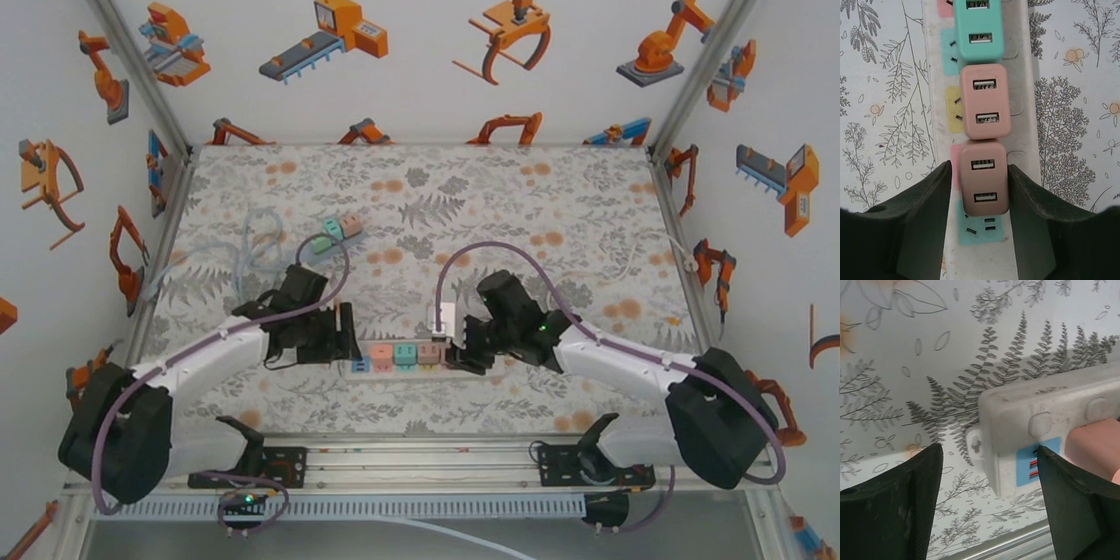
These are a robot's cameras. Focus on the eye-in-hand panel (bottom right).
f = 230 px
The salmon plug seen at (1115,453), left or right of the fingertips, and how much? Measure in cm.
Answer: 7.1 centimetres right.
